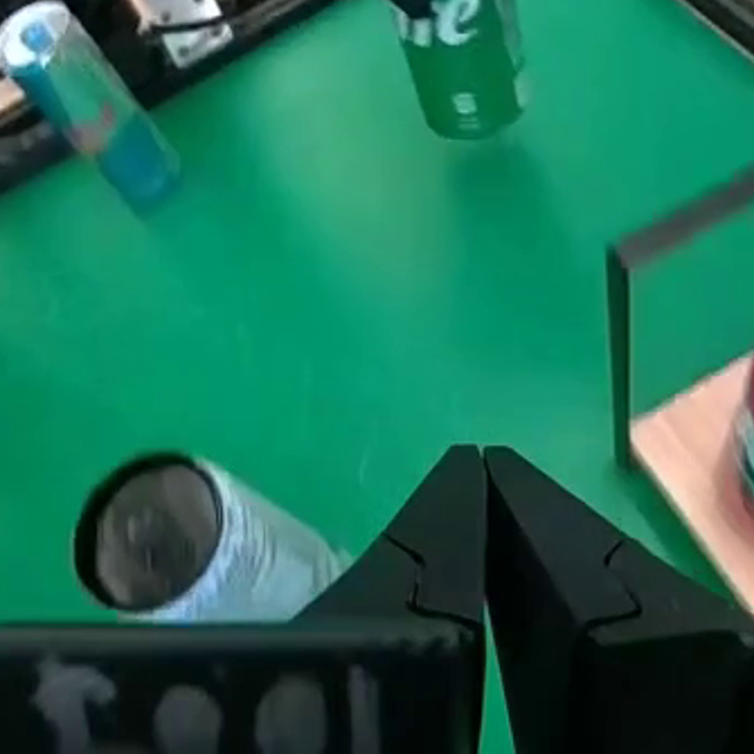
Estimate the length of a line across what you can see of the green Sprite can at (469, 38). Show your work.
Actual span ≈ 6.2 cm
Edges: (406, 48), (519, 31)
Apparent span = √((519 − 406)² + (48 − 31)²) = 114 px
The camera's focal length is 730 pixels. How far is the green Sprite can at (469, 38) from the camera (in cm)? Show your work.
Depth = focal length × actual span ÷ apparent span = 730 × 6.2 ÷ 114 = 39.7 cm
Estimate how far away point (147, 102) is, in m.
0.583
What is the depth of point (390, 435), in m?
0.406
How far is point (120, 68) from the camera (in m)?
0.566
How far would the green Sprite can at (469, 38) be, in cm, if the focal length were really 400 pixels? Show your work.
Depth = focal length × actual span ÷ apparent span = 400 × 6.2 ÷ 114 = 21.8 cm
